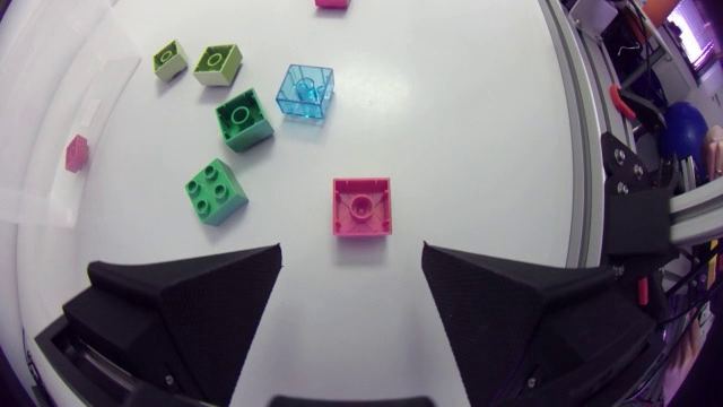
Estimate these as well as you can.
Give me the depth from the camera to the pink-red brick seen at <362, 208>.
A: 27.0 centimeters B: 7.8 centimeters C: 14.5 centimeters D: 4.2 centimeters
C
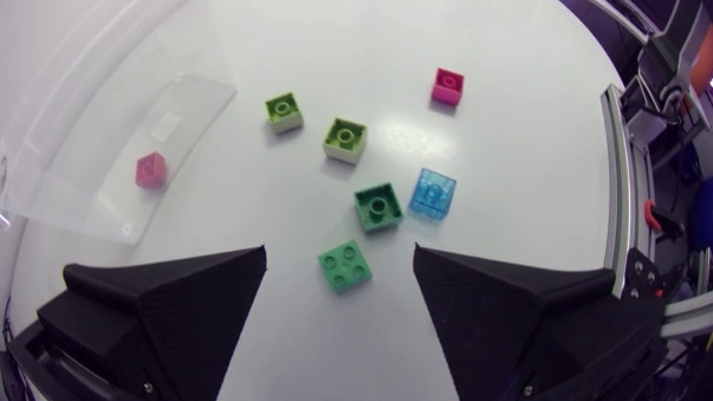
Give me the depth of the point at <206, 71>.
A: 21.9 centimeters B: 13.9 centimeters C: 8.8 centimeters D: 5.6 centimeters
A
